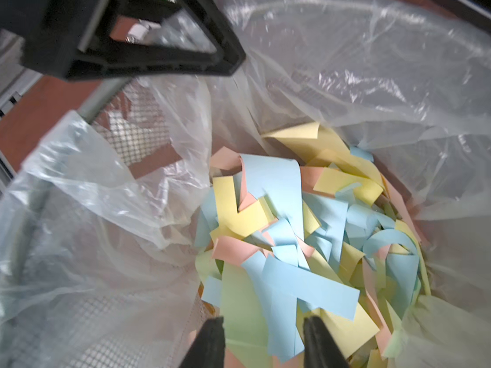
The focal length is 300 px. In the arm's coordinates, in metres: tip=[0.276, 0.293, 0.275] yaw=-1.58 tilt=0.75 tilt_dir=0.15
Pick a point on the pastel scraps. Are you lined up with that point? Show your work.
Pastel scraps: pixel (291, 275)
Going straight down, the gripper lands at: (292, 293)
Offset right in the image ≈ 0.000 m
Offset up in the image ≈ 0.012 m
Image right, in the arm's axes = (cos(yaw), sin(yaw)) = (cos(-1.58), sin(-1.58)) = (-0.009, -1.000)
Image up, in the arm's axes = (-sin(yaw), cos(yaw)) = (1.000, -0.009)
Move = offset right × image right + offset up × image up = 0.000 × (-0.009, -1.000) + 0.012 × (1.000, -0.009) = (0.012, 0.000) m
New position = tip + move = (0.276, 0.293) + (0.012, 0.000) = (0.288, 0.293) m
Length of the move = √(0.012² + 0.000²) = 0.012 m
Lined up (within 0.02 m)? 0.012 < 0.02, so yes
